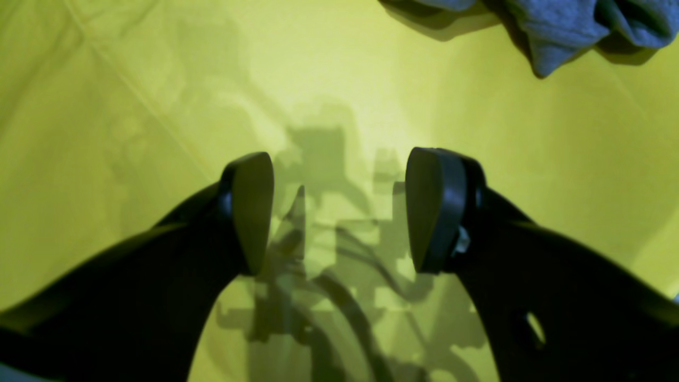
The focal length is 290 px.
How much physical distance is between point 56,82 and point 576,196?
1.201 ft

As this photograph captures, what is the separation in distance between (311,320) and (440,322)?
85mm

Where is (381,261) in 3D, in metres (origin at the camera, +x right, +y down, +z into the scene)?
(0.024, 0.044, 0.190)

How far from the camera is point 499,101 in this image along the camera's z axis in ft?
0.597

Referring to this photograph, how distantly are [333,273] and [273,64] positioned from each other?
0.146 metres

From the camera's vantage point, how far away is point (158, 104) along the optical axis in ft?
0.662

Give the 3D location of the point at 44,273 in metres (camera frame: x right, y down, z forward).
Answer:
(-0.223, 0.059, 0.209)

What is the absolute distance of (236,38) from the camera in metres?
0.195

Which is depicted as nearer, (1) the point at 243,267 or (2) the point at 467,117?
(1) the point at 243,267

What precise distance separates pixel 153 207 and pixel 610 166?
0.303 metres

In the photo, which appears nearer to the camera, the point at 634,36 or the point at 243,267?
the point at 243,267

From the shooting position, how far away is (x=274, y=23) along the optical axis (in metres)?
0.191

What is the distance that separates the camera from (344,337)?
0.193m

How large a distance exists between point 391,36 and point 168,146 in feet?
0.553

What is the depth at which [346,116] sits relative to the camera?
18.7 cm

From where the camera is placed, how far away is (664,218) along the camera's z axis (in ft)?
0.568

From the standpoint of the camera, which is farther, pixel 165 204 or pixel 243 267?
pixel 165 204

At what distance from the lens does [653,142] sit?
17.2 centimetres

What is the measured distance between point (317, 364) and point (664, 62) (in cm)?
28.9

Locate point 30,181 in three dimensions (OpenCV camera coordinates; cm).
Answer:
(-23.3, -0.9, 20.9)

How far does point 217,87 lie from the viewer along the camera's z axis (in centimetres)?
19.8
